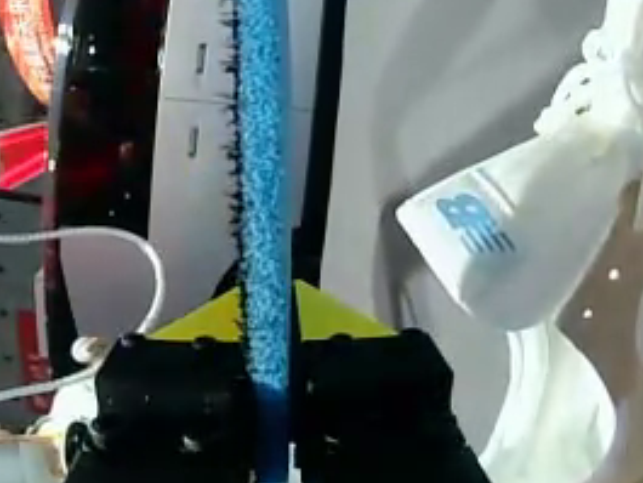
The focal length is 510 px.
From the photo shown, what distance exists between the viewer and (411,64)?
1.935ft

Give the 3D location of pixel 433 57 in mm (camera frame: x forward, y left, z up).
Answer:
(526, -125, 195)

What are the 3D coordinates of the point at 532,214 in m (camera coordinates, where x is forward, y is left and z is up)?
(0.154, -0.067, 0.005)

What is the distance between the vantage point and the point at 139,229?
8.716ft

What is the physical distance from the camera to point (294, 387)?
8.5 centimetres

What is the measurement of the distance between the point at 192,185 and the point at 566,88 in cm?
251.5

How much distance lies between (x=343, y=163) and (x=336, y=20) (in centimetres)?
180.2

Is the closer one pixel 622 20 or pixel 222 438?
pixel 222 438

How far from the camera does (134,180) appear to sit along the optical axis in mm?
2565

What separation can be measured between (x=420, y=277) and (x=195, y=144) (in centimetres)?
214.3

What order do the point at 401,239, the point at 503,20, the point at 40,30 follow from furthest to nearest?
the point at 40,30 → the point at 401,239 → the point at 503,20

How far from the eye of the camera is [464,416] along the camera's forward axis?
445mm

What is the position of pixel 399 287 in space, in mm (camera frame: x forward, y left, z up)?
(626, -94, -58)

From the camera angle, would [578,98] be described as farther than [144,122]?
No

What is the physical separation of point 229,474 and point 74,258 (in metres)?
2.864

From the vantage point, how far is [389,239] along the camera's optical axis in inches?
26.20

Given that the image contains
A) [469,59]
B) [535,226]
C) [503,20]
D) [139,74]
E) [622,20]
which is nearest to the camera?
[535,226]

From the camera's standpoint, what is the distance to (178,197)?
258.5cm

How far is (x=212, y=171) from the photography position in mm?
2564

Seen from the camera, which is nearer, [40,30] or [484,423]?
[484,423]

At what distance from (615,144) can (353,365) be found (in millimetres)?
130

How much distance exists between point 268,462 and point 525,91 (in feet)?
1.156

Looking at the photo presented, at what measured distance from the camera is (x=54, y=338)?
109.44 inches
